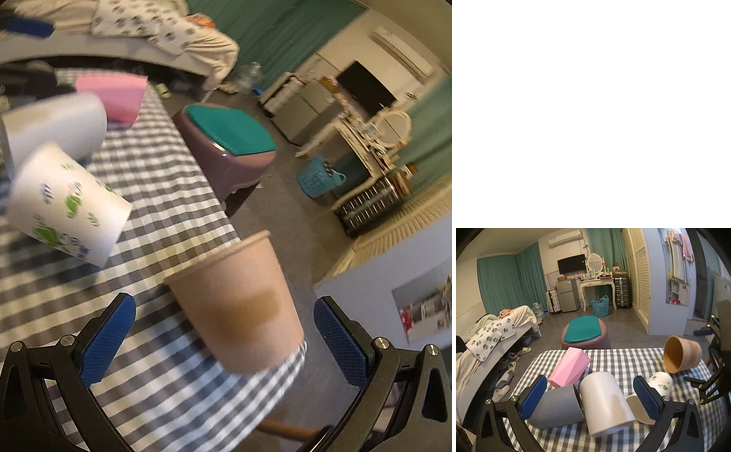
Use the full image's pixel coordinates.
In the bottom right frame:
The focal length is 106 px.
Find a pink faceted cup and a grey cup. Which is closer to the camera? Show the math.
Pink faceted cup: at (570, 366), depth ≈ 21.8 cm
Grey cup: at (557, 407), depth ≈ 13.2 cm
Comparison: 13.2 < 21.8
Closer to the camera: grey cup
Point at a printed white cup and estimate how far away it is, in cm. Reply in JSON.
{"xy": [660, 383], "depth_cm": 13.8}
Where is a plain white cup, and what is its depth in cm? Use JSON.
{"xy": [605, 402], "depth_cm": 12.8}
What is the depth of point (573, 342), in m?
0.482
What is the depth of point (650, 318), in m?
1.096
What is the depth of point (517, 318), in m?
1.130
